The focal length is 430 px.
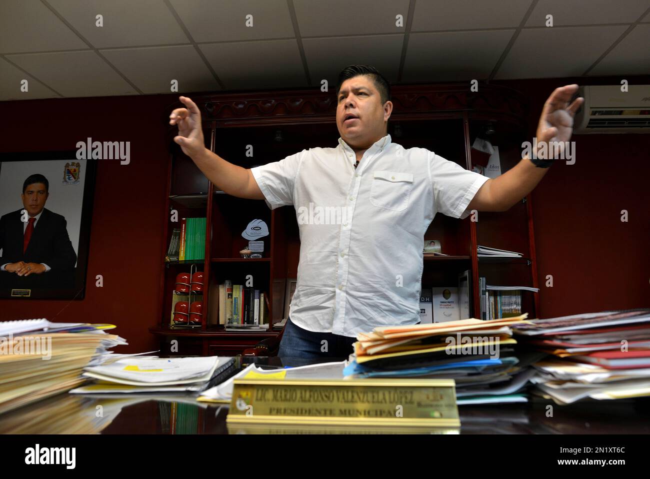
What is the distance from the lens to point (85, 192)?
3664 millimetres

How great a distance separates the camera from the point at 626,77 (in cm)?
338

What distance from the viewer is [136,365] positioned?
833 mm

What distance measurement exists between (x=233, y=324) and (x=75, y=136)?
7.39 feet

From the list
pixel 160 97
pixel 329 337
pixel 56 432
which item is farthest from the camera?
pixel 160 97

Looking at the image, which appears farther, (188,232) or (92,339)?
(188,232)

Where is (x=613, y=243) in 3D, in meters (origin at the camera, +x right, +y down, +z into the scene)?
(2.22, 0.03, 3.28)

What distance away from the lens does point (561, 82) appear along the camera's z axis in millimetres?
3443

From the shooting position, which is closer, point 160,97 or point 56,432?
point 56,432

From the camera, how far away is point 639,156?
10.9ft

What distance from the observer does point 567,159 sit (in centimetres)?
335

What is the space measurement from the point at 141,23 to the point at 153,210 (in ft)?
4.79

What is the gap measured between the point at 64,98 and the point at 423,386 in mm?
4337

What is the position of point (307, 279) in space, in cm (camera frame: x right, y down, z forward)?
(-7, 15, 161)

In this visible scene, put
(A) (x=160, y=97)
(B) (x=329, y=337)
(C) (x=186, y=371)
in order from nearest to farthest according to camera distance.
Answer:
(C) (x=186, y=371) < (B) (x=329, y=337) < (A) (x=160, y=97)

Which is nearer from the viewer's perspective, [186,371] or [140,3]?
[186,371]

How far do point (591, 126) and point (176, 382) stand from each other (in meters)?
3.62

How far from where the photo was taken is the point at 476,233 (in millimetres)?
3113

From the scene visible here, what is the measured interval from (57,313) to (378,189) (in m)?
3.21

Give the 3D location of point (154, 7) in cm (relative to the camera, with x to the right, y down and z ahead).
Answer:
(-105, -143, 263)

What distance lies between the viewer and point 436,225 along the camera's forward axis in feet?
11.0

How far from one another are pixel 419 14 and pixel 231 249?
7.14 ft

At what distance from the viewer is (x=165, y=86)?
359 centimetres
